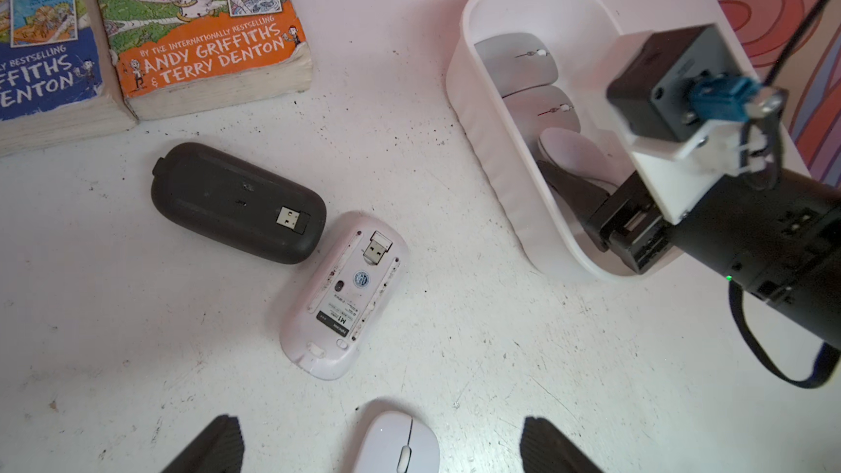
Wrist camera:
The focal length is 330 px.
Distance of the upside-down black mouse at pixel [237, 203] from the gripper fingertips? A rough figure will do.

0.18 m

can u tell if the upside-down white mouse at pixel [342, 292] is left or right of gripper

left

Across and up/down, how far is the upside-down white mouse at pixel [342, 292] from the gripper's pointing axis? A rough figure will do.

0.03 m left / 0.04 m down

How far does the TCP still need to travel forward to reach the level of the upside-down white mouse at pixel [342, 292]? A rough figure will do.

0.12 m

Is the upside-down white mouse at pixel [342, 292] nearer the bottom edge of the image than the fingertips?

no

